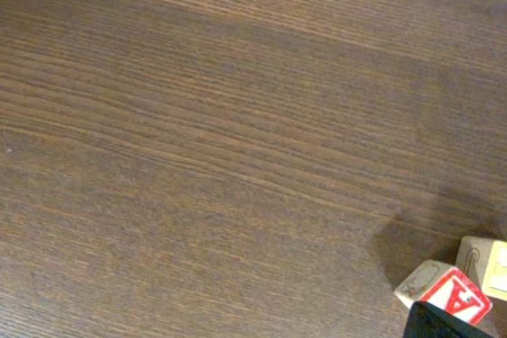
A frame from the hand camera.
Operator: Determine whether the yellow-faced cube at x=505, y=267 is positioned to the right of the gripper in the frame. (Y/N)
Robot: Y
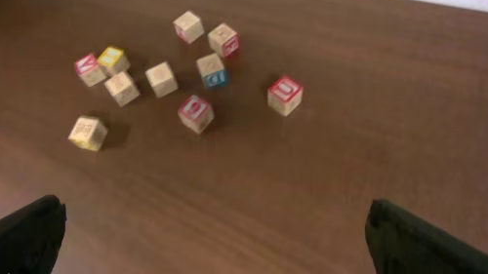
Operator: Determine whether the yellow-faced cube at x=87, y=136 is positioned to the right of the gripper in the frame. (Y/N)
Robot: N
